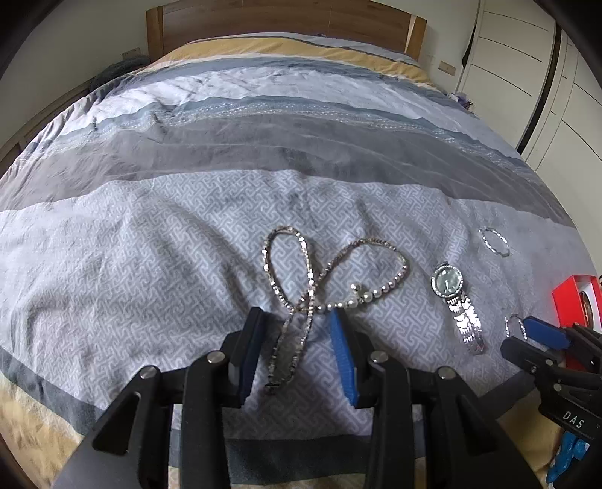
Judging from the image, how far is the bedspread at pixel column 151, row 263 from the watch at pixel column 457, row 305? 7.9 in
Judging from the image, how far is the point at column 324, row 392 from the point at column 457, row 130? 22.4 in
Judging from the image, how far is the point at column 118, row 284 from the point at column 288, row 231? 4.5 in
